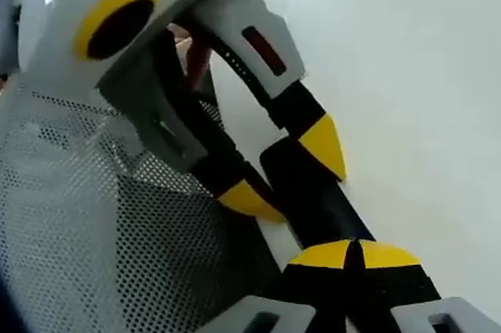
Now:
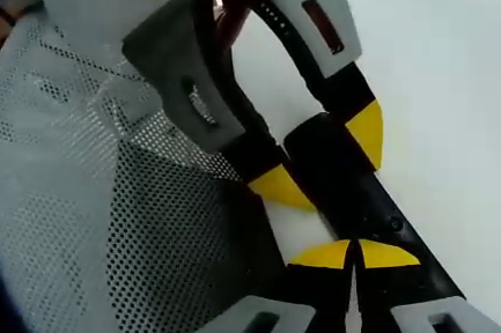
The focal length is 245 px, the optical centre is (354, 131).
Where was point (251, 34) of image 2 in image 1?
hidden
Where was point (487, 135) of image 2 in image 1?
[465, 124]
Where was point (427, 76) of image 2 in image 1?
[397, 75]
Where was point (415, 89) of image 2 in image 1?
[387, 89]
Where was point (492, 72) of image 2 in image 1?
[464, 59]
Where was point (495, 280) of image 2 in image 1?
[493, 269]
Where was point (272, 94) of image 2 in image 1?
[252, 115]
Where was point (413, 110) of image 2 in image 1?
[386, 110]
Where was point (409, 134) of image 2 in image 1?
[384, 135]
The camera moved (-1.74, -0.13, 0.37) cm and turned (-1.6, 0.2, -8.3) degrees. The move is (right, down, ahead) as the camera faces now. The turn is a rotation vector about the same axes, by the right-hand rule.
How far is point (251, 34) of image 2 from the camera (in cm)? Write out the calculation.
In image 1: hidden, so can't triangulate
Estimated depth ≈ 22.7 cm
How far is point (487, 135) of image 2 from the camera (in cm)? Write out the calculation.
In image 1: (465, 124)
Lens distortion: too large to triangulate
Estimated depth ≈ 15.6 cm
